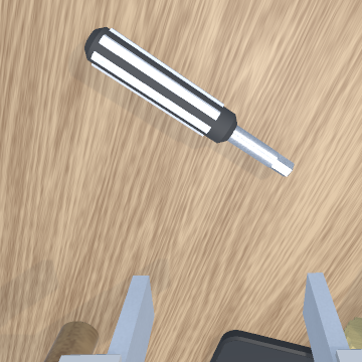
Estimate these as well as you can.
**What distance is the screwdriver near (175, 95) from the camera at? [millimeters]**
roughly 156 mm

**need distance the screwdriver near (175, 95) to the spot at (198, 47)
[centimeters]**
roughly 2.5 cm

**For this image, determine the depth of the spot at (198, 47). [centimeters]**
roughly 16.2 cm

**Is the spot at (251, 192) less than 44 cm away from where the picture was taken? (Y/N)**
Y

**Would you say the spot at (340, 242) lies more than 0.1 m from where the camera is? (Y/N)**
Y

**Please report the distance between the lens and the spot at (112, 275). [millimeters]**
roughly 230 mm

